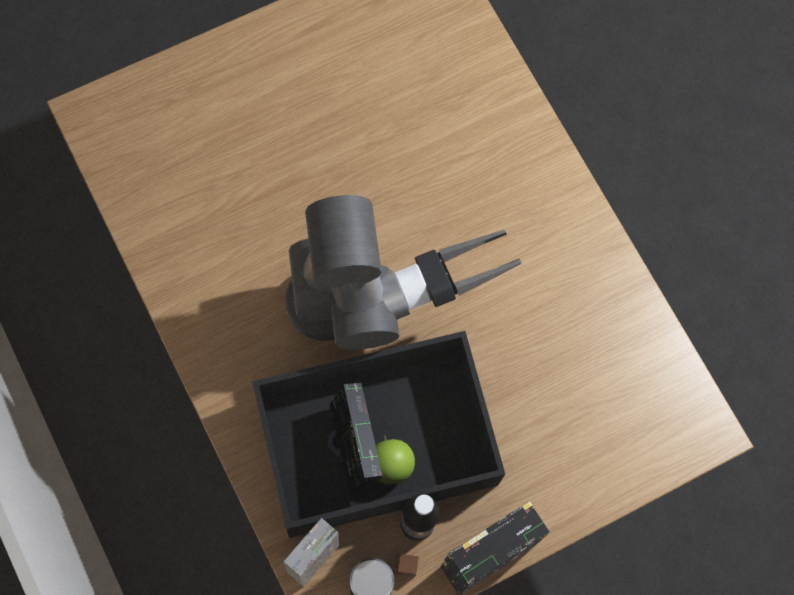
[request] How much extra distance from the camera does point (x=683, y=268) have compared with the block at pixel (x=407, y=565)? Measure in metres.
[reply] approximately 0.96 m
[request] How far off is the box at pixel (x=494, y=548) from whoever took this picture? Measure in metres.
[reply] approximately 2.20 m
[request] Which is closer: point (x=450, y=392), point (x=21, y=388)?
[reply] point (x=450, y=392)
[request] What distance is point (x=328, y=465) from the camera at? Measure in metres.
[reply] approximately 2.43 m
